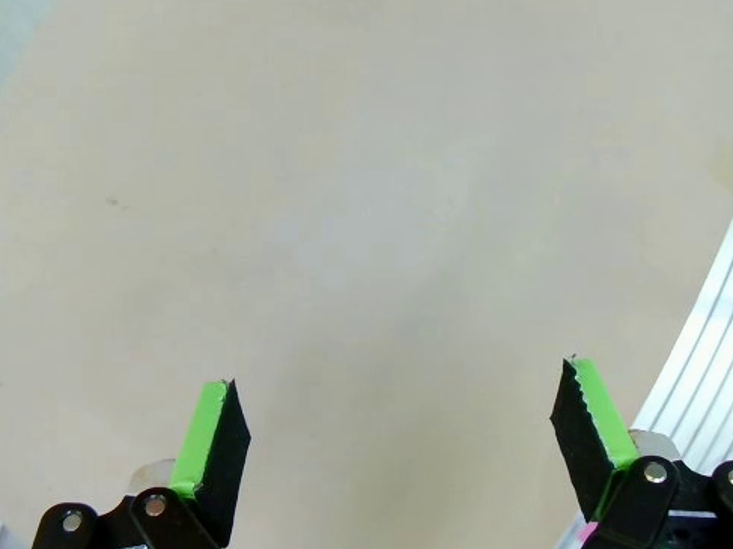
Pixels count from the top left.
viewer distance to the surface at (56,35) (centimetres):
39.3
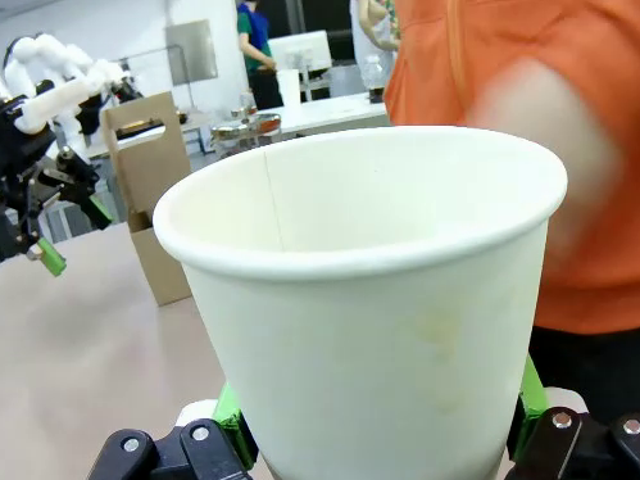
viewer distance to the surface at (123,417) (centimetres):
34.3
